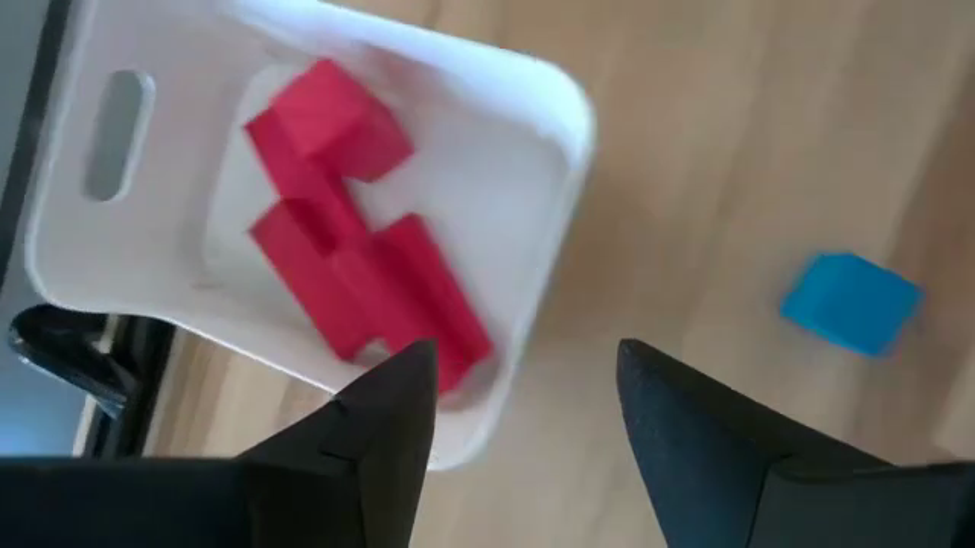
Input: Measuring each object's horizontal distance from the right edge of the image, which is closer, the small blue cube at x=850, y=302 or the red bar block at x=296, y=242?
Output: the small blue cube
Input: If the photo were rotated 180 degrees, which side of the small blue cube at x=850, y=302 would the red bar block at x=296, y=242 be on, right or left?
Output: right
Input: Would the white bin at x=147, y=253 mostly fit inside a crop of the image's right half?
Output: no
